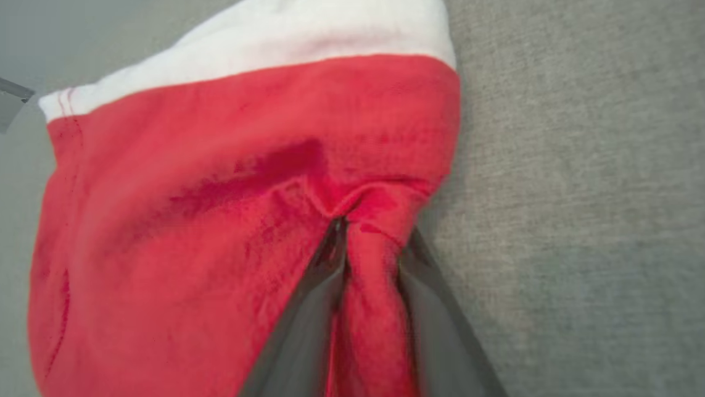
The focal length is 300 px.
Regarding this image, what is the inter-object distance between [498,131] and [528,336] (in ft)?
0.192

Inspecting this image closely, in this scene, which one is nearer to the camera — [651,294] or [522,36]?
[651,294]

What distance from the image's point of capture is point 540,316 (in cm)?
7.7

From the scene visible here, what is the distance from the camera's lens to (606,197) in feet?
0.249

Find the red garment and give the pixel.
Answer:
[213,162]

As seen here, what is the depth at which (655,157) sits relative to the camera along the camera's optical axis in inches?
2.87

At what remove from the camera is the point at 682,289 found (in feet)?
0.216

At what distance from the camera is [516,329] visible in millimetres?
79

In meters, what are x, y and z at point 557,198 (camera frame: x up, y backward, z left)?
(0.000, -0.081, -0.056)

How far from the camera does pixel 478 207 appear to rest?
0.292 feet

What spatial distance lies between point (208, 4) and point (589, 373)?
0.841ft

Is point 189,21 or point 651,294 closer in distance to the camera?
point 651,294

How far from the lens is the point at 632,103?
7.7 centimetres

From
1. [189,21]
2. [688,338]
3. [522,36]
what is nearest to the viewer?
[688,338]

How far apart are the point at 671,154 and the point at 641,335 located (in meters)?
0.046

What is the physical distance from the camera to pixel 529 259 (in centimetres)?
8.1

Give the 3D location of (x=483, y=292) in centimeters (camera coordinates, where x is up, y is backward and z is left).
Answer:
(-2.7, -8.4, -3.7)
